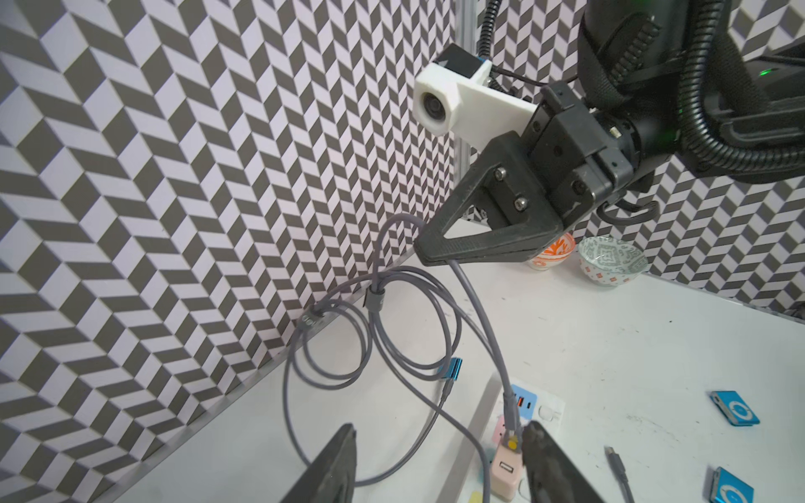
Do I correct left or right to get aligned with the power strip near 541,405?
right
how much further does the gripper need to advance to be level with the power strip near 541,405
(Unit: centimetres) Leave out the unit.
18
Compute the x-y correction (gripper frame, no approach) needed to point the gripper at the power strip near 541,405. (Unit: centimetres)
right 14, down 21
